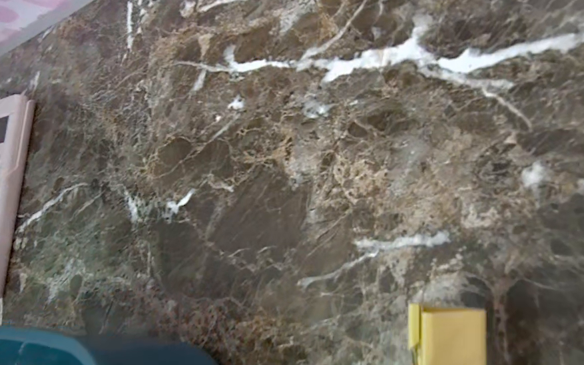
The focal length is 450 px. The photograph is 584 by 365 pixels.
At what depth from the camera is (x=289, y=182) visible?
24.0cm

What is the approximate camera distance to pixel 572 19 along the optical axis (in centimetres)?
14.7

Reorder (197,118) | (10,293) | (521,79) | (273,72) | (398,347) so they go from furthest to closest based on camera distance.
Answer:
(10,293)
(197,118)
(273,72)
(398,347)
(521,79)

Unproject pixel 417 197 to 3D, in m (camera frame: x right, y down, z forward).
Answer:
(0.054, 0.006, 0.184)

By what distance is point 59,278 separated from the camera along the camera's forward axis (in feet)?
1.291

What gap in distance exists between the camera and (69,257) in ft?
1.274

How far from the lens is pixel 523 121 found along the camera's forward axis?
0.508 feet

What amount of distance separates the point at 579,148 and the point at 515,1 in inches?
2.51

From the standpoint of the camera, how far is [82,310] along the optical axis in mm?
363

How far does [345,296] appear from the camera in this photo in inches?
8.05

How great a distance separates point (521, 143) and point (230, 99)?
0.178m

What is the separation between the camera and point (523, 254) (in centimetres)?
14.9

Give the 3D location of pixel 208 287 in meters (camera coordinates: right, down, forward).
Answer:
(-0.042, 0.054, 0.272)

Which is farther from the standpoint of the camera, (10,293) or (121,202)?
(10,293)

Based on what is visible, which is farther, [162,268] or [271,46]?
[162,268]

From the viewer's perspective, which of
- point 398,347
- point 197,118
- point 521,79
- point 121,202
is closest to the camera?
point 521,79

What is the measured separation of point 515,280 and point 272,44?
180mm

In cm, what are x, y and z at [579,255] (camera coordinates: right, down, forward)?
(9.8, 2.4, 13.5)

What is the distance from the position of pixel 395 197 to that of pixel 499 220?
4.8 centimetres

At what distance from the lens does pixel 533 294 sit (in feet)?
0.474

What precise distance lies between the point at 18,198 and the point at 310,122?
32.7 cm

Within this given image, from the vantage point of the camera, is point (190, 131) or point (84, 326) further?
point (84, 326)

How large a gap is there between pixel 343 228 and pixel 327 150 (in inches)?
1.48
